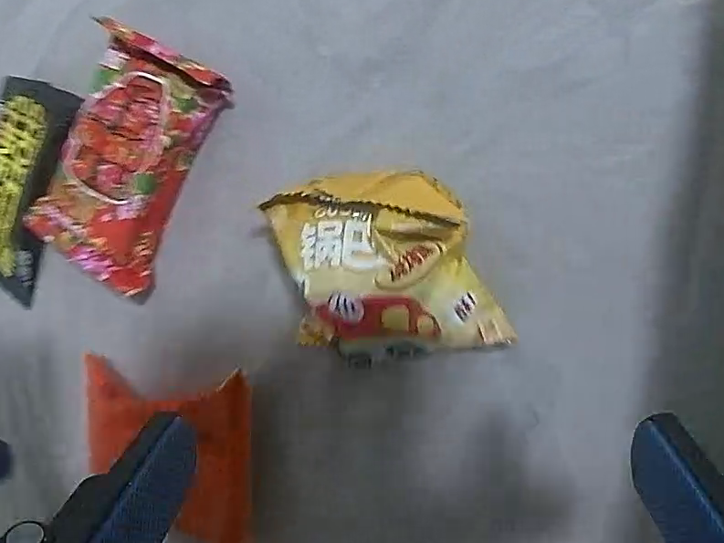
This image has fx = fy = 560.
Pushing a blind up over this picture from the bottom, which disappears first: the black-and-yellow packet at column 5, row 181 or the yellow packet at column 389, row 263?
the yellow packet

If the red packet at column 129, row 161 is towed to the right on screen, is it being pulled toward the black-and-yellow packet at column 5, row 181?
no

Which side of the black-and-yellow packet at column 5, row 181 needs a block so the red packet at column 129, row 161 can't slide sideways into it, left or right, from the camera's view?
right

